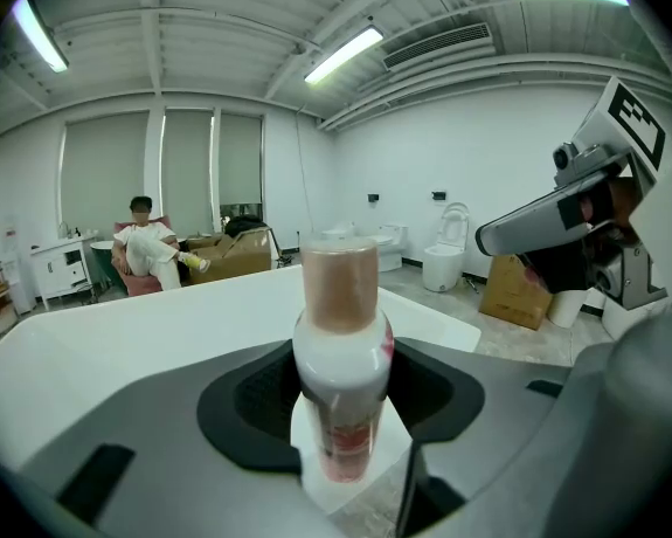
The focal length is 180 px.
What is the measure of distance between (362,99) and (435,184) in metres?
1.63

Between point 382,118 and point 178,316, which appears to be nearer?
point 178,316

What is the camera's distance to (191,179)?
1.96m

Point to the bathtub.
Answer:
(136, 332)

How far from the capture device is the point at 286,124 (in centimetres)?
249.2

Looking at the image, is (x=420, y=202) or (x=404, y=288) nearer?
(x=404, y=288)

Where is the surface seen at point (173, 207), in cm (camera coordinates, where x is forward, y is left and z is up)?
(191.3, 235.3, 85.2)

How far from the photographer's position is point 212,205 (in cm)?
222.8

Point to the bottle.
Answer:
(341, 367)

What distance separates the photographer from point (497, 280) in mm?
1136

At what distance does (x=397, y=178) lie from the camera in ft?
7.85

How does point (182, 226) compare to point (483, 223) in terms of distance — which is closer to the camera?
point (483, 223)

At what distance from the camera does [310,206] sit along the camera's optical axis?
3.22 m

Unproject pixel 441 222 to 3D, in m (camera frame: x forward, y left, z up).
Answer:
(1.899, -1.273, 0.546)

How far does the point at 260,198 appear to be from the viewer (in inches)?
107.78

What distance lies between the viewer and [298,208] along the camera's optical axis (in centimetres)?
310.5

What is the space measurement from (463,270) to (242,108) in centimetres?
406.9

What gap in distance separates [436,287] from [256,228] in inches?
75.60

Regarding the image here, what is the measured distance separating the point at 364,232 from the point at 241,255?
2.25 metres
